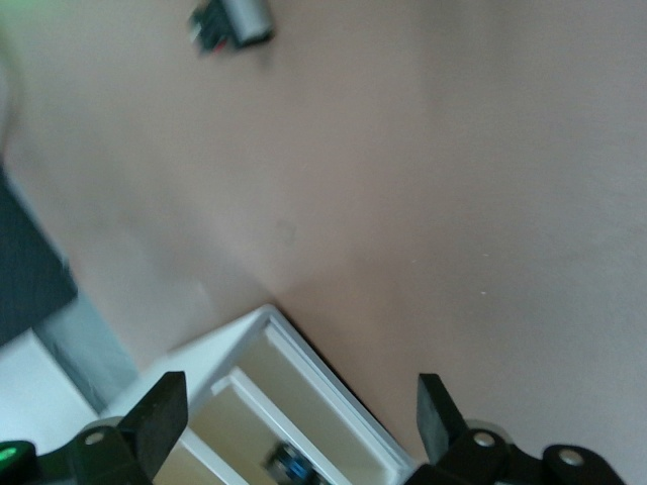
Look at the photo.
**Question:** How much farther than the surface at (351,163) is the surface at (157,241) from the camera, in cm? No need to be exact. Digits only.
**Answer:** 19

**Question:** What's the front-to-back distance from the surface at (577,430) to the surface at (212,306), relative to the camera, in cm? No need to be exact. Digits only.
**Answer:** 18

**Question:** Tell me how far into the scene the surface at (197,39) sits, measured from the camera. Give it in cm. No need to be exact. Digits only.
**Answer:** 29

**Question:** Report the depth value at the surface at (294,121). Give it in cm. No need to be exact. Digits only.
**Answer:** 31

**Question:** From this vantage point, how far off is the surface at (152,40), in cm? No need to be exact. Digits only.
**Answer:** 33

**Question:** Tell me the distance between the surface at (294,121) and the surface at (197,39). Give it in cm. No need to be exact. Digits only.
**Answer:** 9

